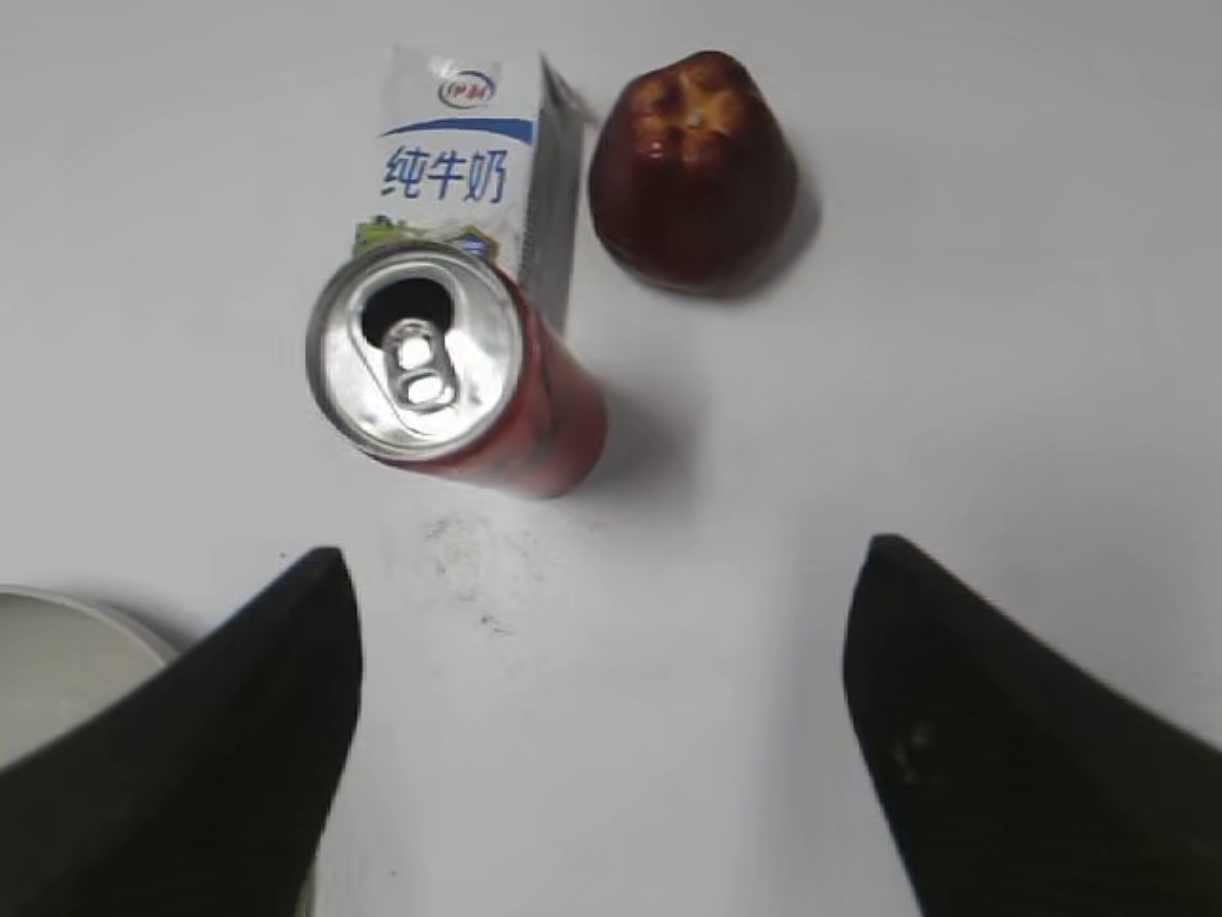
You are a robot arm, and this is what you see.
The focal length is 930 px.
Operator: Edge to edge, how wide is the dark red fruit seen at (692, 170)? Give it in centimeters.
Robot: Around 6.9 centimeters
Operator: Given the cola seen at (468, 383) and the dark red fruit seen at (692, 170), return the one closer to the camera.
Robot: The cola
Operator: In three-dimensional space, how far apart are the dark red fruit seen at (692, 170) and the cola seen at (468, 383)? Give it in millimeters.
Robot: Around 112 millimeters
